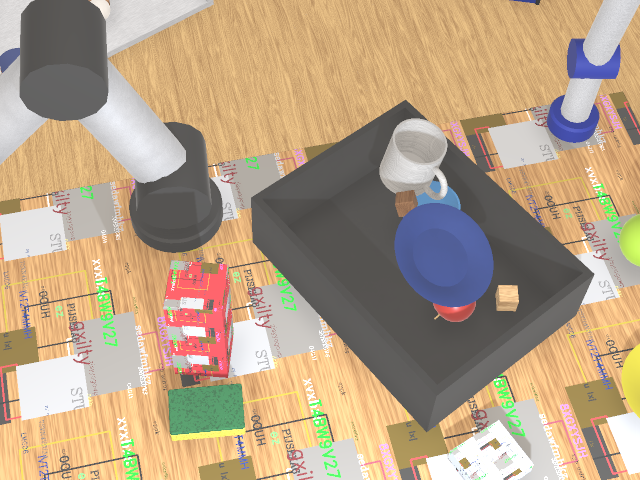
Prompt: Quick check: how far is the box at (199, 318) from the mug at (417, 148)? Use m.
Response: 0.5 m or so.

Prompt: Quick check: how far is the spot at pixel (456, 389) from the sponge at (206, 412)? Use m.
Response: 0.3 m or so.

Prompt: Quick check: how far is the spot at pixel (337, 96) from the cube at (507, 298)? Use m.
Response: 1.2 m or so.

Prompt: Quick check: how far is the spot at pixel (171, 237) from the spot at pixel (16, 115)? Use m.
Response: 0.3 m or so.

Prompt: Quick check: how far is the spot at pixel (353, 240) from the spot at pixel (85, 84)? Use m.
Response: 0.5 m or so.

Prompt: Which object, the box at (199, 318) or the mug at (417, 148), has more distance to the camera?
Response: The mug lies farther out.

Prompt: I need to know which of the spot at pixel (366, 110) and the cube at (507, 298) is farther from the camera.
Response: The spot at pixel (366, 110), I'd say.

